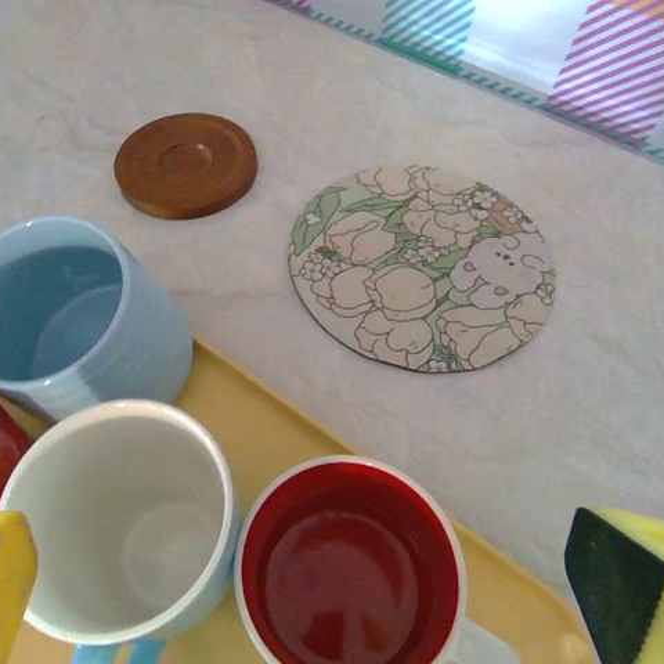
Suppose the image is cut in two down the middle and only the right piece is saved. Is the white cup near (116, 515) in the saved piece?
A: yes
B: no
B
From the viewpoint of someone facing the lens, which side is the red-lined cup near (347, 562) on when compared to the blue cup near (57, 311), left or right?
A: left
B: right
A
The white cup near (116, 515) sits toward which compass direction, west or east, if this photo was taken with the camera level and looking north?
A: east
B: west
B
